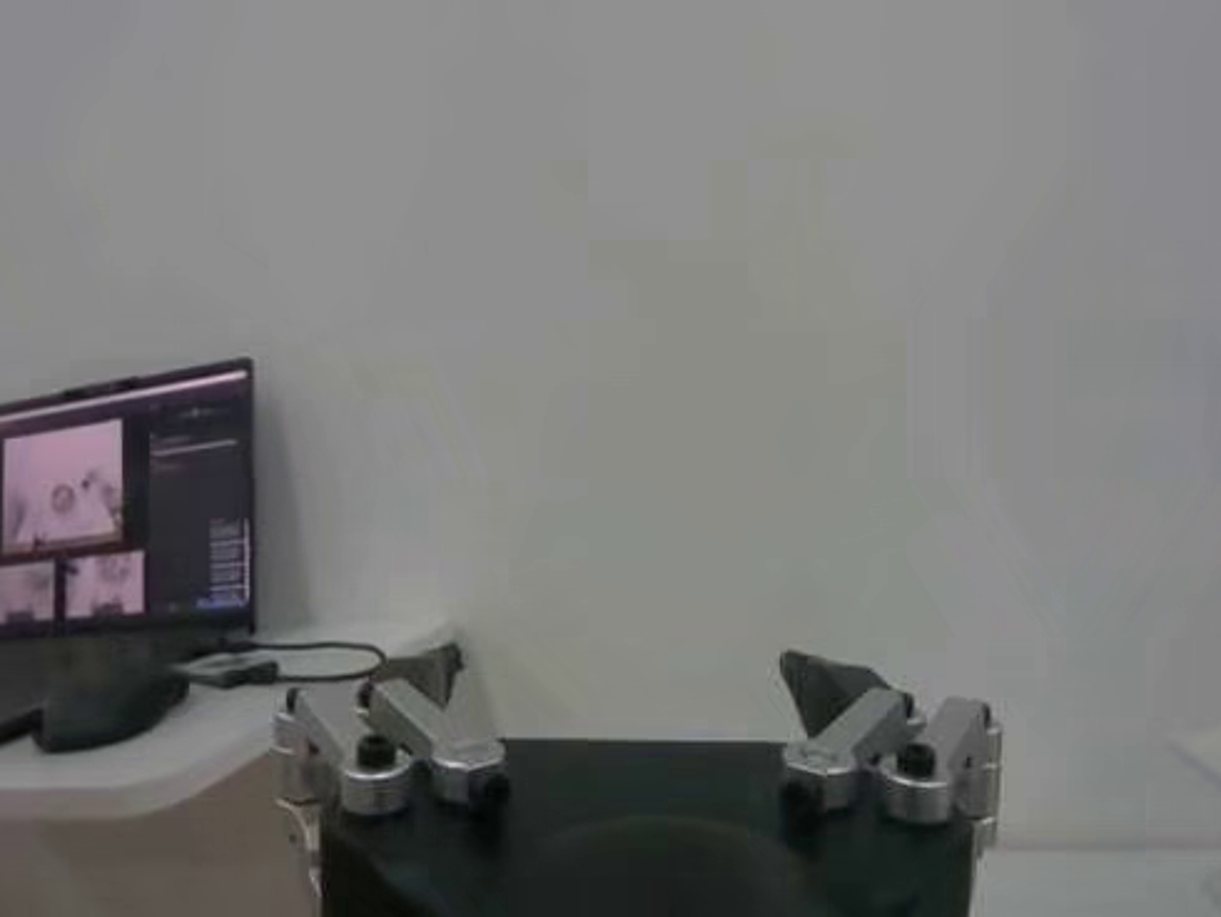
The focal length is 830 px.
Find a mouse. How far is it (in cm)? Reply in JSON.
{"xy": [98, 711], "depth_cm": 45.6}
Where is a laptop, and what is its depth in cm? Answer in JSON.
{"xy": [108, 534], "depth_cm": 75.5}
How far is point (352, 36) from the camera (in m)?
0.743
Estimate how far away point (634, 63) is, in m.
0.675
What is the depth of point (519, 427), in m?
0.692
